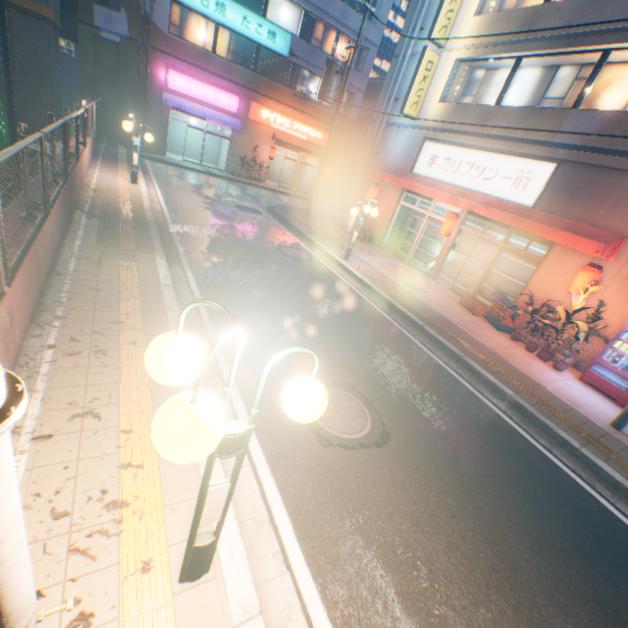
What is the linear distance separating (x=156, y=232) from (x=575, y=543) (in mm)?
10591

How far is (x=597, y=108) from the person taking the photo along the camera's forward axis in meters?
10.0

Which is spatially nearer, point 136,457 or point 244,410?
point 136,457

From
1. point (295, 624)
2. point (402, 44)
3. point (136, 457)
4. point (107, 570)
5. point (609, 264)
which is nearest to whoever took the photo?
point (107, 570)

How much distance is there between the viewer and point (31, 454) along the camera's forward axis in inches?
114

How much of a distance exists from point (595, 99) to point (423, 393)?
1156 centimetres

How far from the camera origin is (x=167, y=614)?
2.25 metres

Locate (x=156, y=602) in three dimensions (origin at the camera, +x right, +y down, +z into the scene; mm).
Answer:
(-1149, 2108, 2291)

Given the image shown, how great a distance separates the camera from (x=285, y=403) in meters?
1.87

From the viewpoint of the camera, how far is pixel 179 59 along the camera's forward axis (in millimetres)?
19422

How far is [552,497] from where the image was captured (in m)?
4.79

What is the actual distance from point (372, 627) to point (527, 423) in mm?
5297

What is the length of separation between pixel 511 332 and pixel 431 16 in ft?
48.4

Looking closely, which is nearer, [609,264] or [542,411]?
[542,411]

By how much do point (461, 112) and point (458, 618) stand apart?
51.3 ft

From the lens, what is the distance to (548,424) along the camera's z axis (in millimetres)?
6191

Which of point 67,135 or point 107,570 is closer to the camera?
point 107,570

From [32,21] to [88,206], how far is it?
11.8 meters

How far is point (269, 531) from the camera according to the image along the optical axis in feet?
10.3

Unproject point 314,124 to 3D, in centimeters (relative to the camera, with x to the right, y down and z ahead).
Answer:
(4, -1540, 2547)

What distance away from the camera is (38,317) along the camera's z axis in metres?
4.42

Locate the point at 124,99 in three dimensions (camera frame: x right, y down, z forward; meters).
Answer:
(-11.78, -13.30, 19.48)

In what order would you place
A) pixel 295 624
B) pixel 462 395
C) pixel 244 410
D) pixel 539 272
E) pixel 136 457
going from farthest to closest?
pixel 539 272, pixel 462 395, pixel 244 410, pixel 136 457, pixel 295 624
